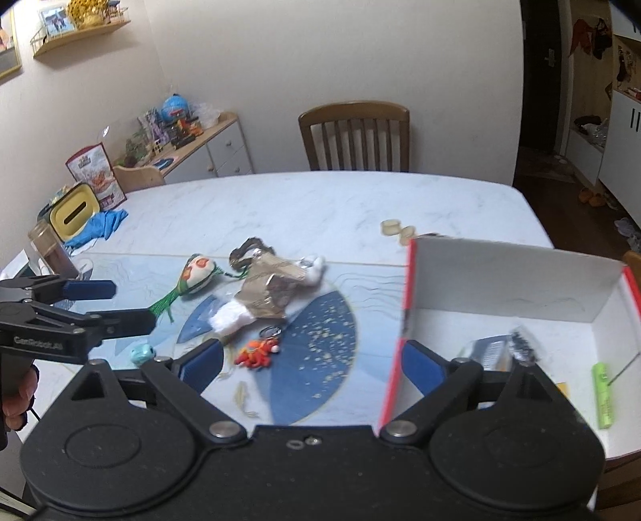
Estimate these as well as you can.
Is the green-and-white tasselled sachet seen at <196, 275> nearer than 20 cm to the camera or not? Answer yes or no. no
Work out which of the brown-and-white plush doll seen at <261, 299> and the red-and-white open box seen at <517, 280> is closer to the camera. the red-and-white open box
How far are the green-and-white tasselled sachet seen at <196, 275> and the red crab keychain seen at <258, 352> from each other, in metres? 0.167 m
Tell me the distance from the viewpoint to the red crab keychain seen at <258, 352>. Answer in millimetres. 334 mm
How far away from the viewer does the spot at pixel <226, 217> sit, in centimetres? 60.0 cm
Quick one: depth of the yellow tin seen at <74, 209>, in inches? 26.5 in
